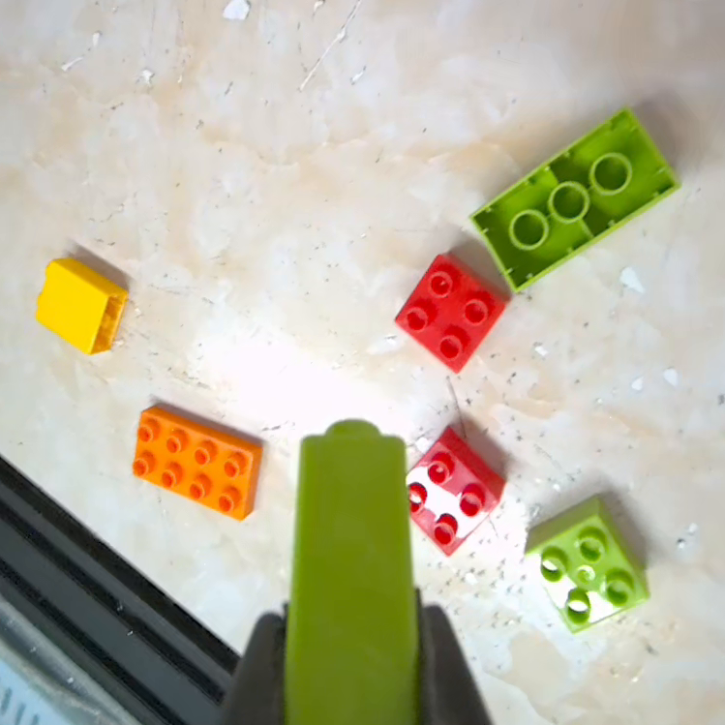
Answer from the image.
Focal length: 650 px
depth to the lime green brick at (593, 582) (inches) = 9
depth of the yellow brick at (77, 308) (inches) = 13
